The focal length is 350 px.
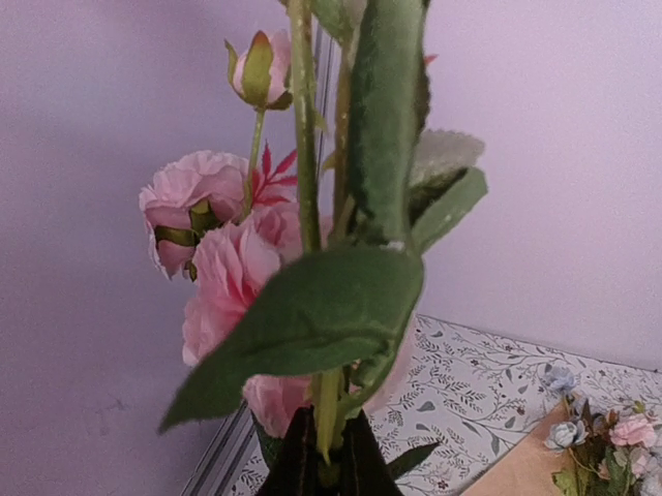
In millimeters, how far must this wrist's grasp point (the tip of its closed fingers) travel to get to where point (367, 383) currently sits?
27

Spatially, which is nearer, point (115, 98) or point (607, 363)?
point (115, 98)

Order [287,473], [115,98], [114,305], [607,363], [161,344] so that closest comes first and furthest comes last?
[287,473]
[115,98]
[114,305]
[161,344]
[607,363]

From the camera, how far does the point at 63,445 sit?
0.187m

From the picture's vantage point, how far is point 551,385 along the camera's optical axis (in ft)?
1.667

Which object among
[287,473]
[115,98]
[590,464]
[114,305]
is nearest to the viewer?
[287,473]

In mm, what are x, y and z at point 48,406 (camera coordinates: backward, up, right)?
(-173, -114, -195)

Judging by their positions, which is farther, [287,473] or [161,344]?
[161,344]

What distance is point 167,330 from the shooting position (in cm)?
30.9

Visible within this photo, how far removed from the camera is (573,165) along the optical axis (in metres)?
0.448

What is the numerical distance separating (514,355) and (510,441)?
19.3 cm

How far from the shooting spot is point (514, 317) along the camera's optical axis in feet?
2.015

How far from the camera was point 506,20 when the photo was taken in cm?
38.0

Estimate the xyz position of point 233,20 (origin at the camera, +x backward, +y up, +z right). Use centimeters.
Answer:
(-26.7, 20.2, -8.6)

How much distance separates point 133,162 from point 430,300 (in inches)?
22.57

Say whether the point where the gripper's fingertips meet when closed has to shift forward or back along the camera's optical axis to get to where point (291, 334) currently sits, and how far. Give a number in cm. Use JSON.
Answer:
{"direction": "back", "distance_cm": 2.7}

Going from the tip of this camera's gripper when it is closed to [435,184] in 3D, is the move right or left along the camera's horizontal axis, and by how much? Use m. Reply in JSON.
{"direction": "right", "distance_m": 0.025}

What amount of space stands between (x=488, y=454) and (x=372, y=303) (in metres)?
0.525

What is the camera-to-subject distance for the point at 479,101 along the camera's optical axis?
45.4 centimetres

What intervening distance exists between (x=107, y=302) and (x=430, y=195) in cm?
24.5

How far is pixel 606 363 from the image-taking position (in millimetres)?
571

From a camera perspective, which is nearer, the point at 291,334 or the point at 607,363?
the point at 291,334

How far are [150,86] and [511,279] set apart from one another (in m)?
0.613

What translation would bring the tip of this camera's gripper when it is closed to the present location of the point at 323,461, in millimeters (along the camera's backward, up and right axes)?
(21, 0, -1)

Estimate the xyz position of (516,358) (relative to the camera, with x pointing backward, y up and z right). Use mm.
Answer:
(-589, -221, 363)

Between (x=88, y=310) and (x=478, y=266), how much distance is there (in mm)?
579

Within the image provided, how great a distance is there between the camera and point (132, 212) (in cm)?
23.0
